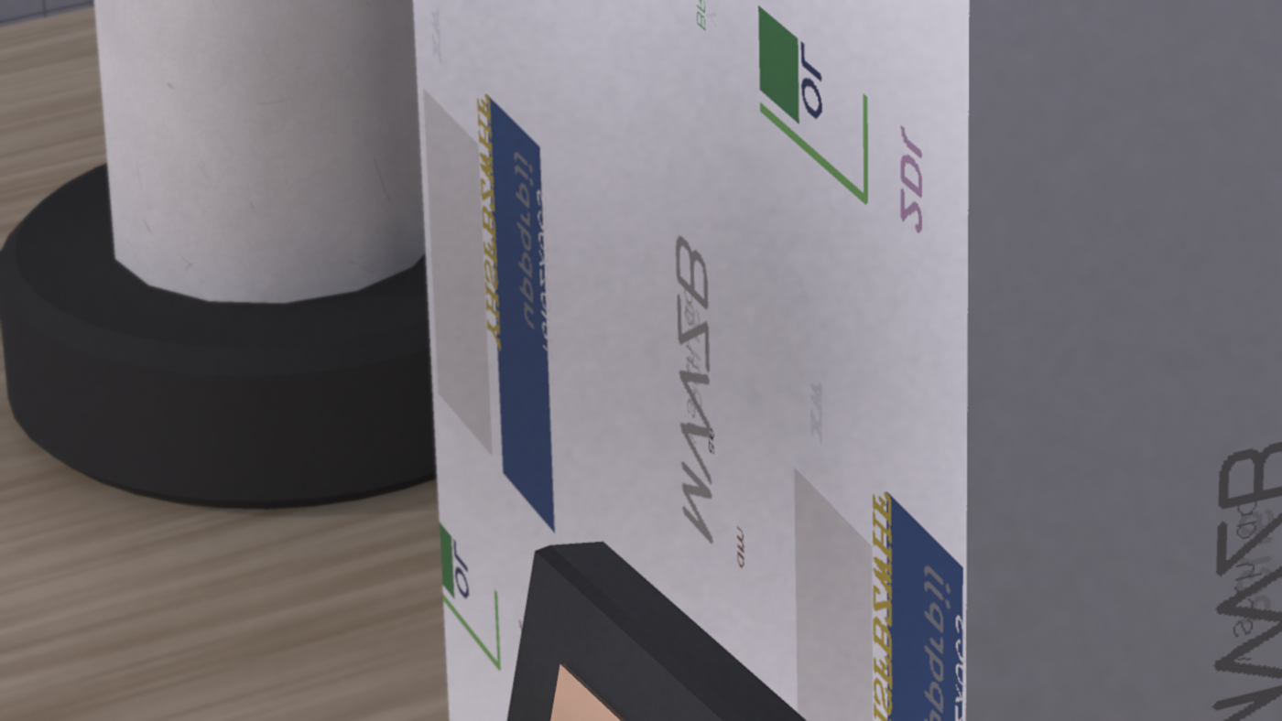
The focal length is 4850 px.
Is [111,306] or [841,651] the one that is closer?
[841,651]

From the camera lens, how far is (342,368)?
92.4cm

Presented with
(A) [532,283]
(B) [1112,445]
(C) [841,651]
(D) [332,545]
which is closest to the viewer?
(B) [1112,445]

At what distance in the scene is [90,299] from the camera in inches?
37.20

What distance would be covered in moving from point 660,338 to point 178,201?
0.976ft

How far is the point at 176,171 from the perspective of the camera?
0.934 m

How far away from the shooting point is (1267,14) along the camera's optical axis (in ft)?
1.828

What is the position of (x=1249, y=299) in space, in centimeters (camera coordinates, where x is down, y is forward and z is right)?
(-0.7, 57.3, 7.2)

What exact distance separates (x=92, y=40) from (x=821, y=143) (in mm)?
587

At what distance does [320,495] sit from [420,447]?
0.071ft

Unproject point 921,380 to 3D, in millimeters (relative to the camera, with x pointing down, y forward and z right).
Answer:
(2, 574, 33)

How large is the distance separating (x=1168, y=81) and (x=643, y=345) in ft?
0.414

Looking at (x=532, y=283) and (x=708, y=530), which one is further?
(x=532, y=283)

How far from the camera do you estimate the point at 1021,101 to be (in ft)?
1.800

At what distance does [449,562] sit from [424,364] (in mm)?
169

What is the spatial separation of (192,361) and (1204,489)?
1.232 feet

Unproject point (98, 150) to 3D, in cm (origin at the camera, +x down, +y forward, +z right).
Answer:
(-4.7, 109.6, -12.3)

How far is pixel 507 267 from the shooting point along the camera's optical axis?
0.711m

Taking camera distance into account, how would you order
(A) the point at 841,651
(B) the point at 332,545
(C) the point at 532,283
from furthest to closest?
(B) the point at 332,545 → (C) the point at 532,283 → (A) the point at 841,651

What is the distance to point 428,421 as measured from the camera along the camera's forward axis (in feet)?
3.076

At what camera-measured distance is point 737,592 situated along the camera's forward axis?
0.647 meters

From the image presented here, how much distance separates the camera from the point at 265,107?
0.923 metres

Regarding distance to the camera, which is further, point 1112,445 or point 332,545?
point 332,545
